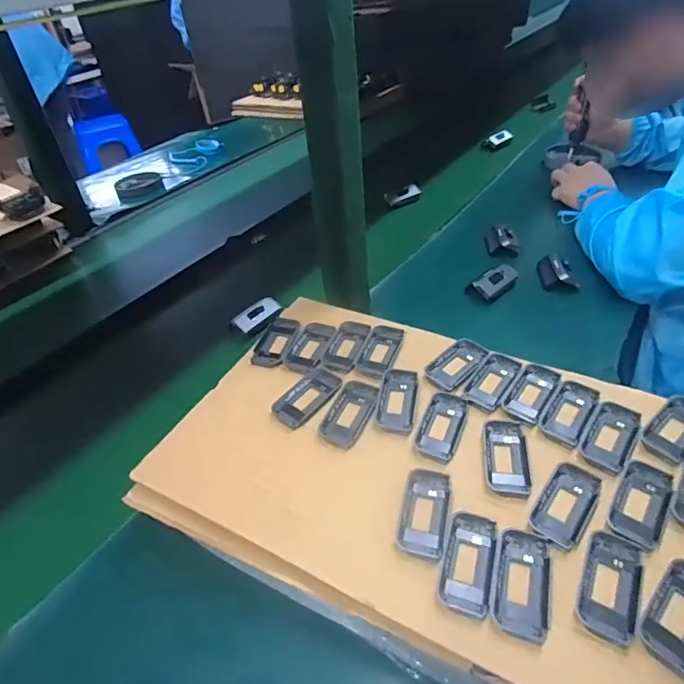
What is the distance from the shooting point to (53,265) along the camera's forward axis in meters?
0.955

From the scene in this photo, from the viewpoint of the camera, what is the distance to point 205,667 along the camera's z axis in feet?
1.321

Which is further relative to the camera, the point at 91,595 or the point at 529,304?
the point at 529,304

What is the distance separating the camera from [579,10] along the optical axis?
2.377 ft

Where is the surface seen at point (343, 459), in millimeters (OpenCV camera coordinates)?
(1, 107, 440)

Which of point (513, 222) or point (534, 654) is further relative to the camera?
point (513, 222)

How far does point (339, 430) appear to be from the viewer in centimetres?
46.1

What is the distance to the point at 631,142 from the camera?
953mm

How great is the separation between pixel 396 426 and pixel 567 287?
1.309 ft

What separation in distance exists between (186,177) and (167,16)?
156.3 cm

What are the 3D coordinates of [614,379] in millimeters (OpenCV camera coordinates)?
(325, 44, 575)

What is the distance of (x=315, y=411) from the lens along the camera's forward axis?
0.481m

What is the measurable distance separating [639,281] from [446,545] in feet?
1.575

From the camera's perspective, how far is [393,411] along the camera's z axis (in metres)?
0.474

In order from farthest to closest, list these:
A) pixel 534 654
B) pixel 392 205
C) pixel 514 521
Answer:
pixel 392 205, pixel 514 521, pixel 534 654

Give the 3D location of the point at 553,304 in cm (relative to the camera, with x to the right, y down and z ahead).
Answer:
(30.3, -5.4, 69.1)

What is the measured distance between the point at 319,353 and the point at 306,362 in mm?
18

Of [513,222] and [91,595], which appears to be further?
[513,222]

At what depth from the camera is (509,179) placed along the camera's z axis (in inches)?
38.55

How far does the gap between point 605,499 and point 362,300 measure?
0.347 meters

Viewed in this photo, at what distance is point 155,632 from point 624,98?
1118 millimetres

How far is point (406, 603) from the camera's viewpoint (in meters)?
0.349

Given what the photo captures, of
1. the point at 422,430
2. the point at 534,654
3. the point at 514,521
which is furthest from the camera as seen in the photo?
the point at 422,430
